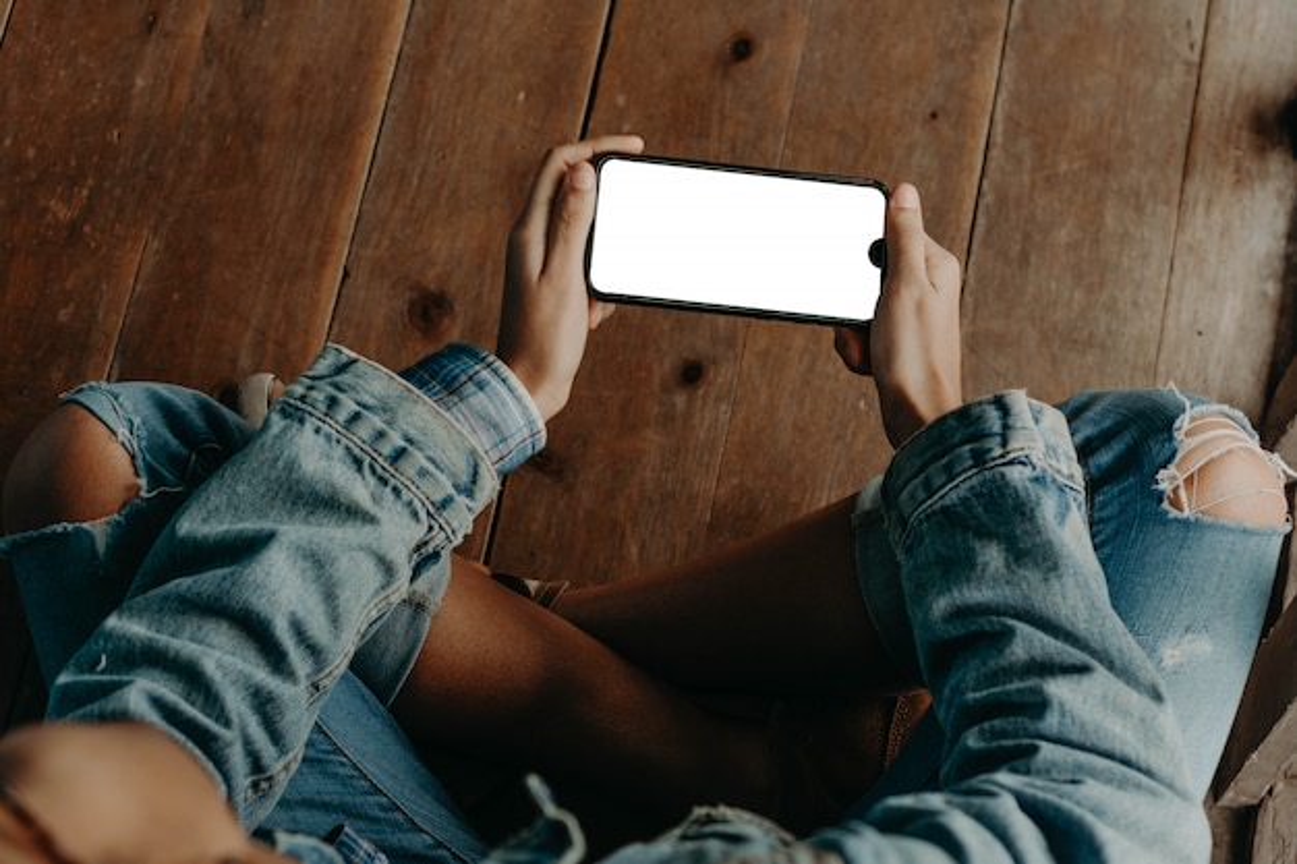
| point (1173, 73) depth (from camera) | 123.8 cm |
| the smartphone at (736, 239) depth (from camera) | 104.0 cm |
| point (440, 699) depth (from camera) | 99.0 cm |
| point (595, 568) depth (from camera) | 117.5 cm |
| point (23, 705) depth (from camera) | 114.1 cm |
